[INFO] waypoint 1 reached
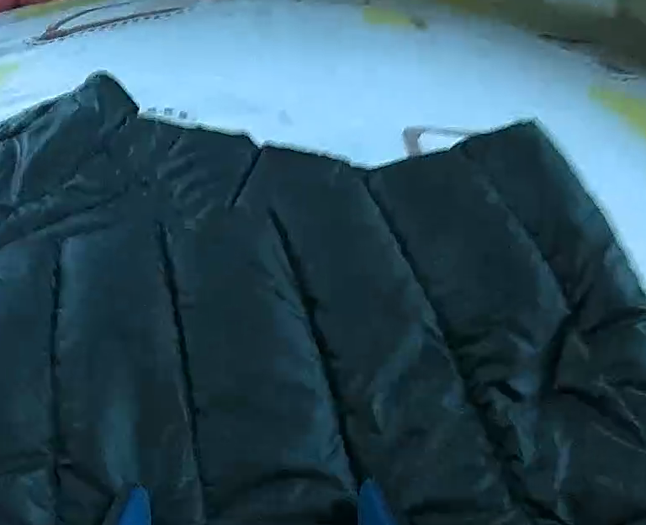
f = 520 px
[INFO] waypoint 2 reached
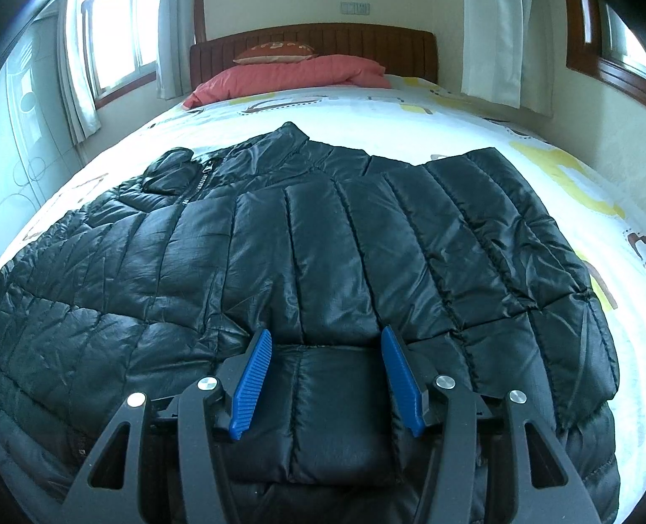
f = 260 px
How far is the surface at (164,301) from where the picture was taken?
12.7 cm
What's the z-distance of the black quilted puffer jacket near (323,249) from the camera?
13.9 cm
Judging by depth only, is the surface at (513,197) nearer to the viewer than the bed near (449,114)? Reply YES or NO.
YES
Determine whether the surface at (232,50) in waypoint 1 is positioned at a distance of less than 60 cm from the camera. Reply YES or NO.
YES
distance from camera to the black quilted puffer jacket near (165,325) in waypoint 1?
14.3 cm
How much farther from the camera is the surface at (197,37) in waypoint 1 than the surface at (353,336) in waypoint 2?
36.0 cm
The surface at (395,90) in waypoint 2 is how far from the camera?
79.1 cm
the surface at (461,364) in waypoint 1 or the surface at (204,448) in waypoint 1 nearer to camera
the surface at (204,448) in waypoint 1
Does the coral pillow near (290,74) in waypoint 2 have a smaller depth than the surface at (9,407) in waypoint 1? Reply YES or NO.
NO
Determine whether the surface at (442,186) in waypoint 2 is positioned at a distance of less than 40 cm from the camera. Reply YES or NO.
YES
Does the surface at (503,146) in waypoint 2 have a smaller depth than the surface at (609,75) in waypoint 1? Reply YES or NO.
YES
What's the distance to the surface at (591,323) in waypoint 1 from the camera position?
14.0 cm
